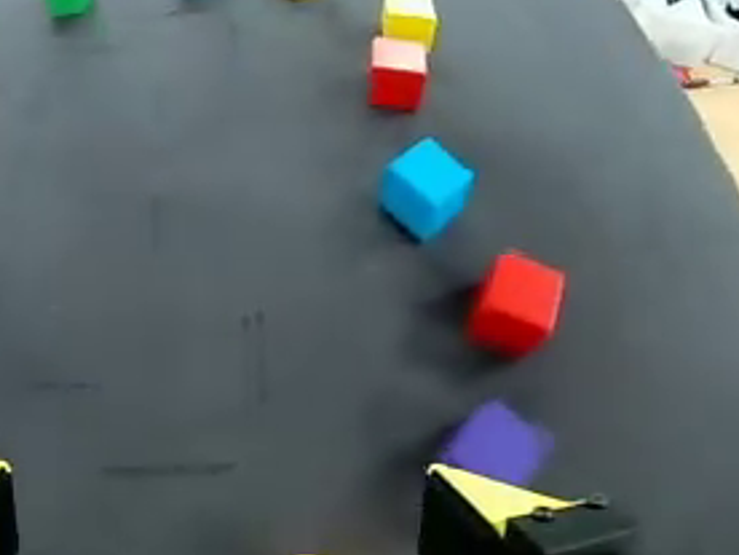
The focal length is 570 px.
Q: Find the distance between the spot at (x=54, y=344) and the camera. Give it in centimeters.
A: Looks like 22.6 centimeters.
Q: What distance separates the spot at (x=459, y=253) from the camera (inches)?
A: 11.0 inches.
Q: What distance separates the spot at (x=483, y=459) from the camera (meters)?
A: I'd estimate 0.200 meters.
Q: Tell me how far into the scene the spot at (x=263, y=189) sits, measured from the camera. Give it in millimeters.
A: Close to 282 millimeters.
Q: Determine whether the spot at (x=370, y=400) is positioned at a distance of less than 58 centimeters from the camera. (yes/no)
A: yes
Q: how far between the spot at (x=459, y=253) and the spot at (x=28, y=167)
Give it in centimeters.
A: Close to 24.1 centimeters.
